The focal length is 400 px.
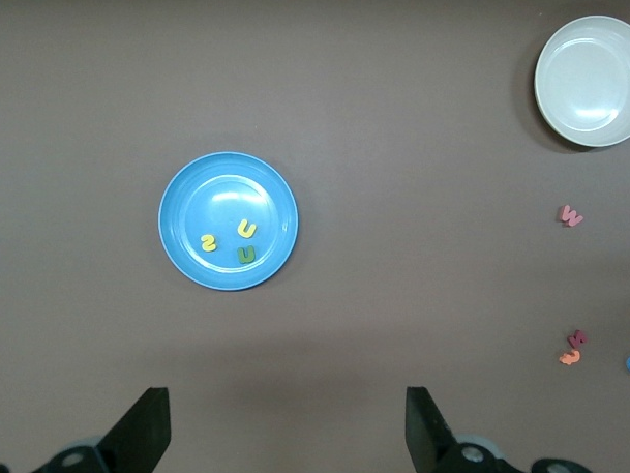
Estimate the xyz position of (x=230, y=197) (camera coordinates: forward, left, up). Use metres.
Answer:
(0.593, 0.125, 0.058)

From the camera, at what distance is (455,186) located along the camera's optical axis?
24.44 inches

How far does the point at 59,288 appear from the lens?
1.916 ft

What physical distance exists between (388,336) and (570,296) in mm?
302

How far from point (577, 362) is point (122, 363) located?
2.336ft

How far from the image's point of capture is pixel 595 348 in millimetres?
639

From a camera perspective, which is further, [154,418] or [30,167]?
[30,167]

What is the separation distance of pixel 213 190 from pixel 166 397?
0.47 m

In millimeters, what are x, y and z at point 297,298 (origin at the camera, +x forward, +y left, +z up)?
(607, 27, -94)

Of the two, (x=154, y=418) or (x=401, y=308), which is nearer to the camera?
(x=154, y=418)

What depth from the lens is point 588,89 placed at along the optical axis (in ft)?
2.06

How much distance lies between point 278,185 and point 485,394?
0.46 meters

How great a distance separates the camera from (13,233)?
57.9cm

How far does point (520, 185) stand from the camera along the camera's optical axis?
628 mm

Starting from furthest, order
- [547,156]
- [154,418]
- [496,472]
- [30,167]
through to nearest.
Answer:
[547,156]
[30,167]
[154,418]
[496,472]

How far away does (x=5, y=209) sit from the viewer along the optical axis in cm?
57.8

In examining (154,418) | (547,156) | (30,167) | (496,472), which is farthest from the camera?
(547,156)

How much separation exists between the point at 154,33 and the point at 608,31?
27.23 inches

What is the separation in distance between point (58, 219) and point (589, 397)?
870 millimetres

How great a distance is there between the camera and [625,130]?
0.62 metres

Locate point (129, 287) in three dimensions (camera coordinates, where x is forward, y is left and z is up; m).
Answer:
(0.590, 0.275, -0.075)

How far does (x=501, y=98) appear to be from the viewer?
0.62m
